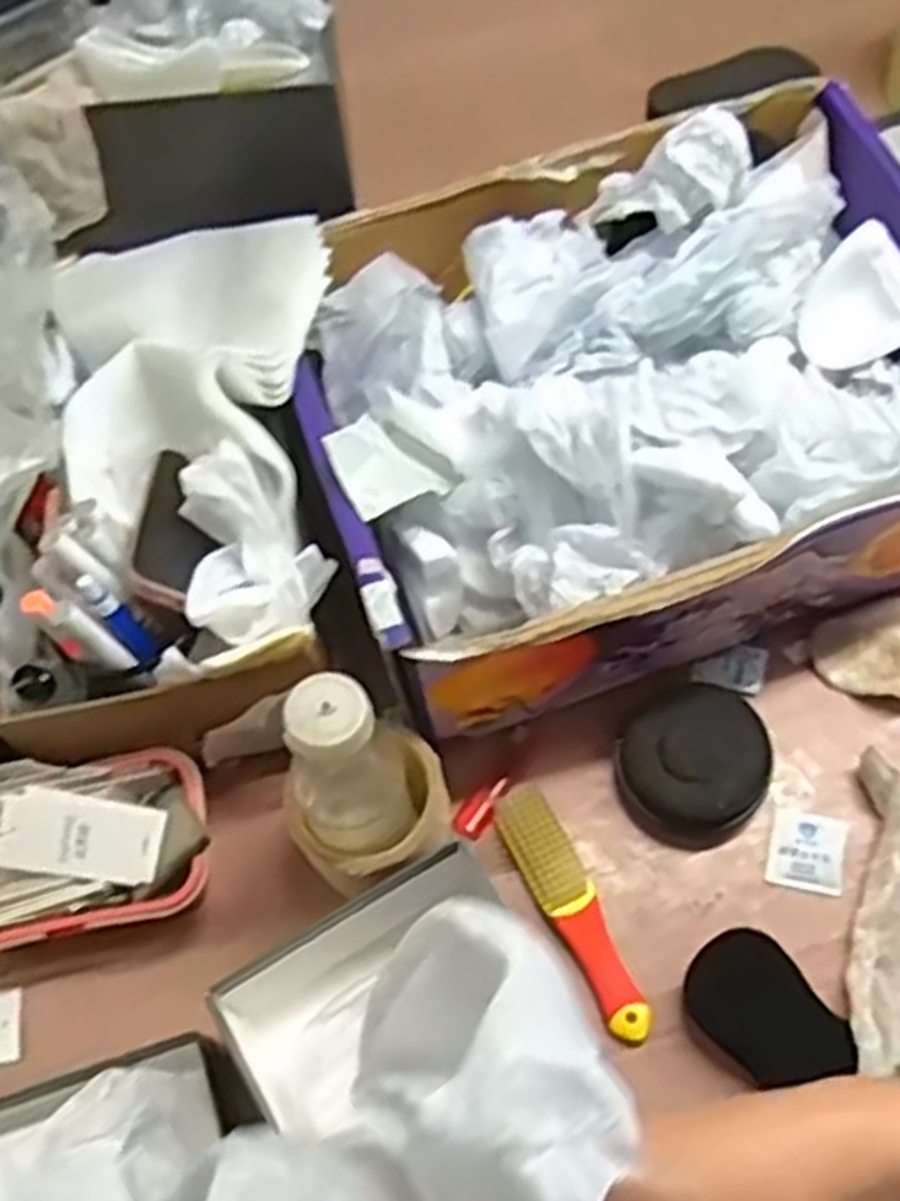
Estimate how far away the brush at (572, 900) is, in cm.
64.3
